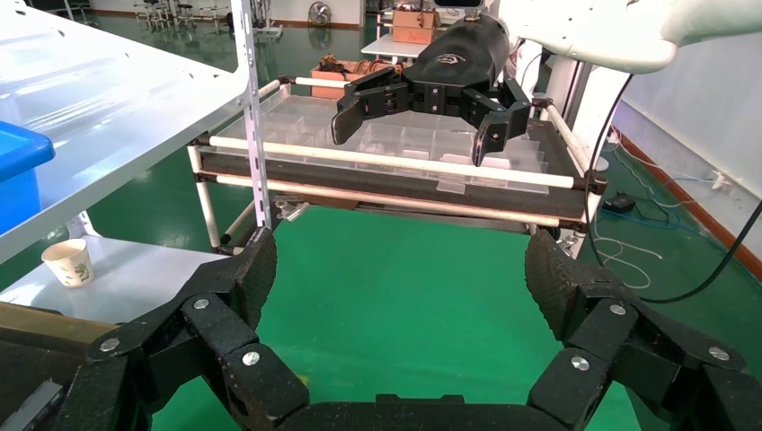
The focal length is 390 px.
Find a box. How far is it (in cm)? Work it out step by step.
Position in the image: (416, 24)
Edges: (393, 26), (435, 28)
Apparent size = √((435 - 393)² + (28 - 26)²) = 42 px
Physical size ≈ 43.8 cm
Distance from the camera = focal length × physical size / apparent size = 390 × 43.8 / 42 = 406.7 cm
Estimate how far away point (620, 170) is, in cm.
314.5
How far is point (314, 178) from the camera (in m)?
1.145
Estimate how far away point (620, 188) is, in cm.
286.8
